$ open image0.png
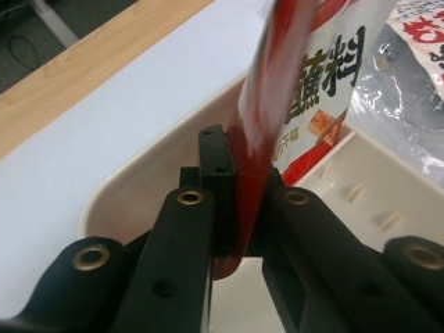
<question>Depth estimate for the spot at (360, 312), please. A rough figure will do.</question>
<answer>5 centimeters</answer>
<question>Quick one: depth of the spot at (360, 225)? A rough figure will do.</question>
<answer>19 centimeters</answer>
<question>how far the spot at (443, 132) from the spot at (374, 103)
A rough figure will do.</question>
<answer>5 centimeters</answer>
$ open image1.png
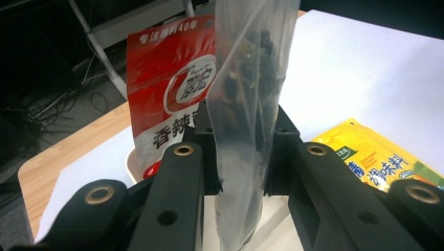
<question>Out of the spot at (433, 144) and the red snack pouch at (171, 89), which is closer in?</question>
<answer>the red snack pouch at (171, 89)</answer>
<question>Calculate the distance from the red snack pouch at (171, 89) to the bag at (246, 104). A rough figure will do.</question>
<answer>15 centimeters</answer>
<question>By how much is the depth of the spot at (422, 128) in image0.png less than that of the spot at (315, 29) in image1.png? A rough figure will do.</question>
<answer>36 centimeters</answer>
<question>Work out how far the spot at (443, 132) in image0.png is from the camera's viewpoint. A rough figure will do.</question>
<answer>20 centimeters</answer>
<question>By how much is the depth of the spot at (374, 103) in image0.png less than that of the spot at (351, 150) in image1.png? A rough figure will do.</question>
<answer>8 centimeters</answer>
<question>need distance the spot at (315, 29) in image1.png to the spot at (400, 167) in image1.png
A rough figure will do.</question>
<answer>40 centimeters</answer>
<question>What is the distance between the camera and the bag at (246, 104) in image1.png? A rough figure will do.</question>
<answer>8 centimeters</answer>
